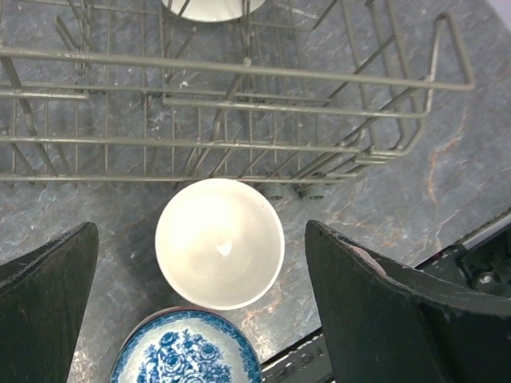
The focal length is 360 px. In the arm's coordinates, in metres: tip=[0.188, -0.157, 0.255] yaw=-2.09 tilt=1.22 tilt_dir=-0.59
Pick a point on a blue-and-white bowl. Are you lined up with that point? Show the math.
Blue-and-white bowl: at (187, 347)
Spot straight below the gripper: (165, 268)
Offset right in the picture ≈ 0.025 m
Offset up in the picture ≈ -0.065 m
Picture right, in the arm's axes = (cos(yaw), sin(yaw)) = (cos(-2.09), sin(-2.09)) = (-0.496, -0.868)
Picture up, in the arm's axes = (-sin(yaw), cos(yaw)) = (0.868, -0.496)
Move = offset right × picture right + offset up × picture up = 0.025 × (-0.496, -0.868) + (-0.065) × (0.868, -0.496) = (-0.069, 0.011) m
Target = tip + move = (0.188, -0.157) + (-0.069, 0.011) = (0.119, -0.146) m
Distance to move = √((-0.069)² + 0.011²) = 0.070 m
Lined up (within 0.02 m)? 0.070 ≥ 0.02, so no
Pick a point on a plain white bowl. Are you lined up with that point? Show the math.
Plain white bowl: at (220, 237)
Spot straight below the gripper: (165, 268)
Offset right in the picture ≈ 0.059 m
Offset up in the picture ≈ 0.036 m
Picture right, in the arm's axes = (cos(yaw), sin(yaw)) = (cos(-2.09), sin(-2.09)) = (-0.496, -0.868)
Picture up, in the arm's axes = (-sin(yaw), cos(yaw)) = (0.868, -0.496)
Move = offset right × picture right + offset up × picture up = 0.059 × (-0.496, -0.868) + 0.036 × (0.868, -0.496) = (0.002, -0.069) m
Target = tip + move = (0.188, -0.157) + (0.002, -0.069) = (0.190, -0.226) m
Distance to move = √(0.002² + (-0.069)²) = 0.069 m
Lined up (within 0.02 m)? 0.069 ≥ 0.02, so no
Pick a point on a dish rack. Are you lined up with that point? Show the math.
Dish rack: at (114, 105)
Spot straight below the gripper: (165, 268)
Offset right in the picture ≈ -0.058 m
Offset up in the picture ≈ 0.197 m
Picture right, in the arm's axes = (cos(yaw), sin(yaw)) = (cos(-2.09), sin(-2.09)) = (-0.496, -0.868)
Picture up, in the arm's axes = (-sin(yaw), cos(yaw)) = (0.868, -0.496)
Move = offset right × picture right + offset up × picture up = -0.058 × (-0.496, -0.868) + 0.197 × (0.868, -0.496) = (0.200, -0.047) m
Target = tip + move = (0.188, -0.157) + (0.200, -0.047) = (0.388, -0.204) m
Distance to move = √(0.200² + (-0.047)²) = 0.205 m
Lined up (within 0.02 m)? 0.205 ≥ 0.02, so no
